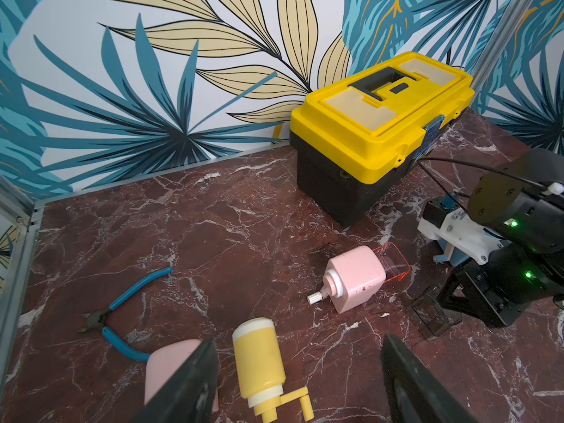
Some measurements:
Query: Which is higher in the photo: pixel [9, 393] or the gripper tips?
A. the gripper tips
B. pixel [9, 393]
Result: A
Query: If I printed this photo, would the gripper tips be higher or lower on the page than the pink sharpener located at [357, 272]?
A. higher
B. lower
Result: B
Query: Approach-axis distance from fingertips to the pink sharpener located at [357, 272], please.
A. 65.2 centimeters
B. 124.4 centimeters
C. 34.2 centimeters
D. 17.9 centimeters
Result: D
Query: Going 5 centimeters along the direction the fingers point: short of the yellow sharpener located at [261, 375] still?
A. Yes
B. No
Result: A
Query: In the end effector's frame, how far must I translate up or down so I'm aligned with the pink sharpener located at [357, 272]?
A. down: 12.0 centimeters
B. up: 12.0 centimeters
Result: A
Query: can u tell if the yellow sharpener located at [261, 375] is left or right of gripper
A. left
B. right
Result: A
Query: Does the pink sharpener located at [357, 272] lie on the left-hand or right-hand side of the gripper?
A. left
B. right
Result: B
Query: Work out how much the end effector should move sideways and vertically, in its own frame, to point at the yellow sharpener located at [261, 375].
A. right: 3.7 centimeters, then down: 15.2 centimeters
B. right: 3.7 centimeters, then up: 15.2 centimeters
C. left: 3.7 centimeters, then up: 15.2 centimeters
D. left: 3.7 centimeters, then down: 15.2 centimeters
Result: D
